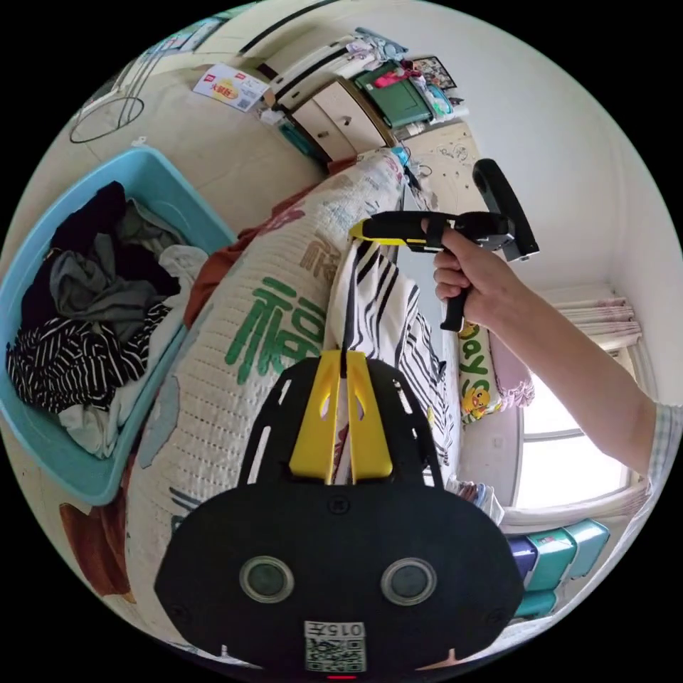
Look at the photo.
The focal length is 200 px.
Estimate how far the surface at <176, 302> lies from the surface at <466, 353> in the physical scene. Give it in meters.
1.701 meters.
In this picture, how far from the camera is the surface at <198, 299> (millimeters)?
272 millimeters.
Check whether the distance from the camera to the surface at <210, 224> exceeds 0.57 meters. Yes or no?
No.
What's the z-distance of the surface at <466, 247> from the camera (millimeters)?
148 millimeters.
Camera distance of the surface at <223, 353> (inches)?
5.6 inches.
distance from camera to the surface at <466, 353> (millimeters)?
1394 millimeters.
